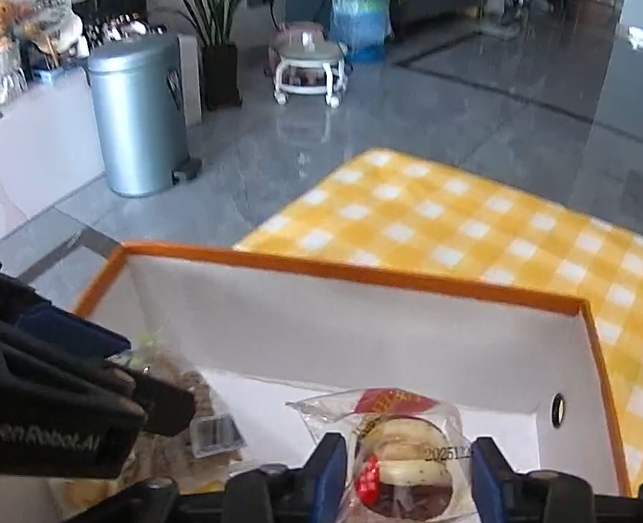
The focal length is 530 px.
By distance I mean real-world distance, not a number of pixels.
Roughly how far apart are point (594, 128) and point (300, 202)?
1762mm

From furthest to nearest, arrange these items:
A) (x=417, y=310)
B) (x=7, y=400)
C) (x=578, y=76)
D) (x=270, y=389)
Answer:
(x=578, y=76)
(x=270, y=389)
(x=417, y=310)
(x=7, y=400)

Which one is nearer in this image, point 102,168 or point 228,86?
point 102,168

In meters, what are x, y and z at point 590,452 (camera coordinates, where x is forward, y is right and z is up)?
(0.238, 0.137, -0.098)

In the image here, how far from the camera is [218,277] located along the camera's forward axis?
0.325m

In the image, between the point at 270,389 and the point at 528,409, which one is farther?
the point at 270,389

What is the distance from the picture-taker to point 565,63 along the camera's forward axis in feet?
8.482

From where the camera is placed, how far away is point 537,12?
373.2 cm

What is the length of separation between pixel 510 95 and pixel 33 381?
2275 mm

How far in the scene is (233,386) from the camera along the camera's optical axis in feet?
1.225

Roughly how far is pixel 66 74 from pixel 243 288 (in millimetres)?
1319

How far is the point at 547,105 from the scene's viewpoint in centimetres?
202.8

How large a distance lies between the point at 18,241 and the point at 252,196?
63.7cm

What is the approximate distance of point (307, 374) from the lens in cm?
36.4

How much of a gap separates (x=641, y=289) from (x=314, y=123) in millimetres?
1395

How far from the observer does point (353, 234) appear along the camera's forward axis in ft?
1.709

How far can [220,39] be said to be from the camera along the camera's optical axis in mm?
1718

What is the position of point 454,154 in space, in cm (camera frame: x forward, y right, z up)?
(159.6, 40.0, 33.5)

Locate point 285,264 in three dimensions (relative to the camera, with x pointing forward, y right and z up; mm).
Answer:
(314, -21, -1)

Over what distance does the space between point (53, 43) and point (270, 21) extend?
1102mm

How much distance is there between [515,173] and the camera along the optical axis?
1.519 meters

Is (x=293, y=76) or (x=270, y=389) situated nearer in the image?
(x=270, y=389)

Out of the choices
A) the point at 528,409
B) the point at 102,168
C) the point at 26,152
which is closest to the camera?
the point at 528,409
